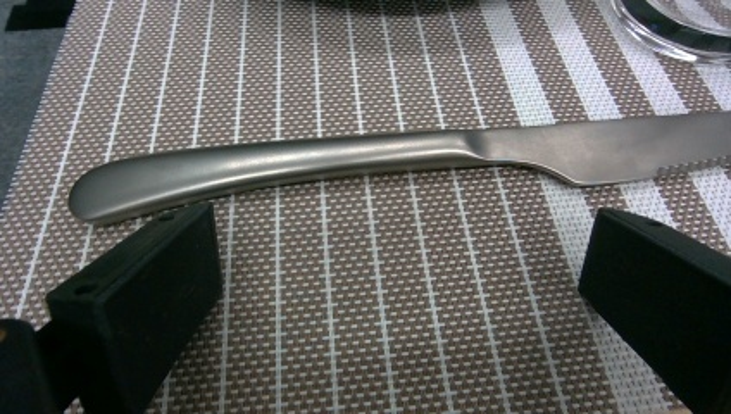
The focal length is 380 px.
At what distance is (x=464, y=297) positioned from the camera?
0.10m

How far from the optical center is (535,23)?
0.453 ft

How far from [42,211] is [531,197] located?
0.14 meters

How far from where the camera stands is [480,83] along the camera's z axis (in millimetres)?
125

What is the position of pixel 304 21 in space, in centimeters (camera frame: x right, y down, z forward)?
(-2.3, -6.9, 13.8)

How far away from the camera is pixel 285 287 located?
0.10m

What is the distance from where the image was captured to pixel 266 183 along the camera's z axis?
0.346ft

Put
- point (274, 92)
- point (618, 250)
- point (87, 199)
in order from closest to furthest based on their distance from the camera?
1. point (618, 250)
2. point (87, 199)
3. point (274, 92)

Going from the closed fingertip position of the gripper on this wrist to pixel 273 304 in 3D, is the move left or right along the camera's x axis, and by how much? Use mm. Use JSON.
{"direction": "left", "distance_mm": 33}

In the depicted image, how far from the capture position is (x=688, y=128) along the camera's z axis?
0.11 metres

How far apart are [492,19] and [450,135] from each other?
0.200 ft

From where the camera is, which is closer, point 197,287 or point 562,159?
point 197,287

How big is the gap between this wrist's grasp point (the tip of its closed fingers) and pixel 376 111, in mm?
39

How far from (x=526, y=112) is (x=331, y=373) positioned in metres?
0.10

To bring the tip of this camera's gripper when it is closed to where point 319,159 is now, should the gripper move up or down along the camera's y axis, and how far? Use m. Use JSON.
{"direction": "up", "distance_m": 0.021}

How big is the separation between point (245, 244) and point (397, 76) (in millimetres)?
74

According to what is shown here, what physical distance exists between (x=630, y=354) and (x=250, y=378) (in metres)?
0.09

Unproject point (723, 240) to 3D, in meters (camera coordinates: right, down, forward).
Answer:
(0.098, 0.009, 0.102)

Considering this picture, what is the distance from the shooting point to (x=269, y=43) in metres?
0.13

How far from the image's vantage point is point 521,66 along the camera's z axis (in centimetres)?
12.9

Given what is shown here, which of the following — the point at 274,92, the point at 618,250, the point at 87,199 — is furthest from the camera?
the point at 274,92

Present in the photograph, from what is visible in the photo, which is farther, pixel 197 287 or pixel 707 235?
pixel 707 235

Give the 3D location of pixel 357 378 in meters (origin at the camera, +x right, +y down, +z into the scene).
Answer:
(-0.002, 0.040, 0.086)

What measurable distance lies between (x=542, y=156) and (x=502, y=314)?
0.156 feet

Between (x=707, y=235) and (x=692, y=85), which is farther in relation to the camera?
(x=692, y=85)

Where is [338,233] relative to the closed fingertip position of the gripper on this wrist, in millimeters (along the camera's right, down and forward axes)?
(-17, 0, -12)

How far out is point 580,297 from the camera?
9.5 centimetres
